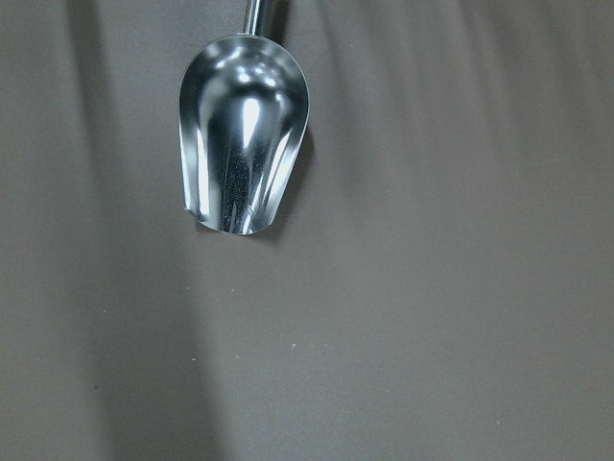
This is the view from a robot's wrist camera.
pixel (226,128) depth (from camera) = 344 mm
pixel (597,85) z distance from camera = 399 mm
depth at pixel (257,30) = 351 mm
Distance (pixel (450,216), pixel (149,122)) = 267 mm
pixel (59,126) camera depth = 361 mm
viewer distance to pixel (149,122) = 367 mm
